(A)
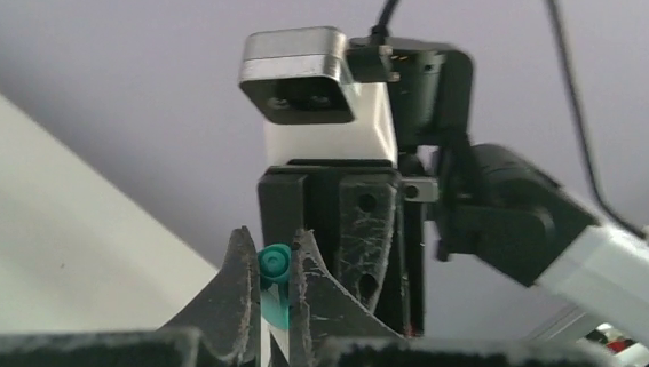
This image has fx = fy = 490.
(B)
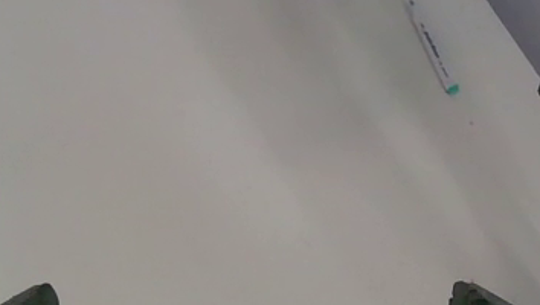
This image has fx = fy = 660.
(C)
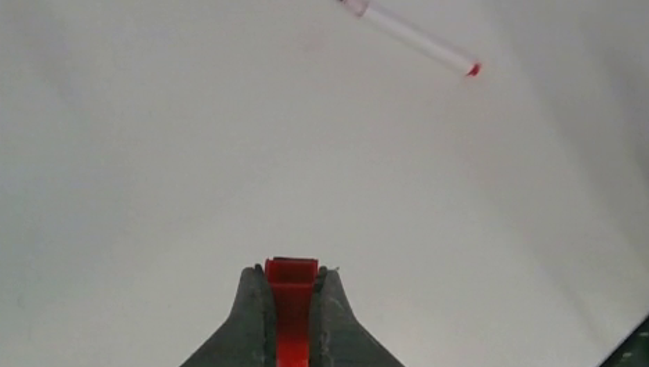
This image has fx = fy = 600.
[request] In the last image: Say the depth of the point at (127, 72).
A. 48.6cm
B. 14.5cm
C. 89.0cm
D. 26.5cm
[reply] D.
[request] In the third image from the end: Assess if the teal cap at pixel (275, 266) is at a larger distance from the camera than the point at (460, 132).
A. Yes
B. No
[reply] B.
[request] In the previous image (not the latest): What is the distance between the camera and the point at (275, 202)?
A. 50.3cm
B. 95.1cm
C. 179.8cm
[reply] A.
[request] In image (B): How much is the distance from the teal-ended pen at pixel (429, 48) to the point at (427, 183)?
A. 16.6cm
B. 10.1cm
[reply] A.
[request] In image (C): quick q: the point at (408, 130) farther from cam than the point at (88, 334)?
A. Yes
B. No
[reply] A.
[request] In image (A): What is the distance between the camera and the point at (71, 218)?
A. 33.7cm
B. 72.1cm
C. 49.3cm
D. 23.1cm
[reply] C.
